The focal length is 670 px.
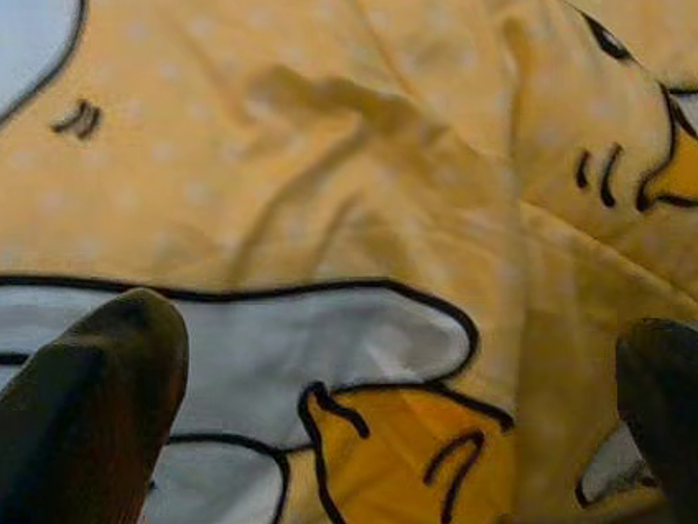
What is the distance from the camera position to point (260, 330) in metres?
0.301

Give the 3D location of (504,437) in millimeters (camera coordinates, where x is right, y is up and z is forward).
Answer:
(76, -86, 322)

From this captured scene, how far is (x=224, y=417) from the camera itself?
1.018 feet

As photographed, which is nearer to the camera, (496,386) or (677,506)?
(677,506)

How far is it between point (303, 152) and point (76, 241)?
0.106 meters

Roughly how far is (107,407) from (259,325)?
0.228 m

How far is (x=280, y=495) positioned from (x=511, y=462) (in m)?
0.118

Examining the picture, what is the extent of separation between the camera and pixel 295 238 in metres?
0.300

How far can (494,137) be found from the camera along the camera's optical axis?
31.5 centimetres

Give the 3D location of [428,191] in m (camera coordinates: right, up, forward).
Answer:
(0.037, 0.033, 0.314)

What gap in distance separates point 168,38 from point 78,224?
0.332ft

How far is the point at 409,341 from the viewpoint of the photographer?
1.046 ft

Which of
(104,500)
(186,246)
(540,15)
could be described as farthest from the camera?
(540,15)

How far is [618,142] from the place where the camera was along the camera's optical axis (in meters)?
0.329

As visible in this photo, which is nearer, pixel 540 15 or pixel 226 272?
pixel 226 272

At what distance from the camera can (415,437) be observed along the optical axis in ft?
1.067

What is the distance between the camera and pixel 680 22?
40.3 centimetres

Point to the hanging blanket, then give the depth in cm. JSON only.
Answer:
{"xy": [371, 132], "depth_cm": 31.1}
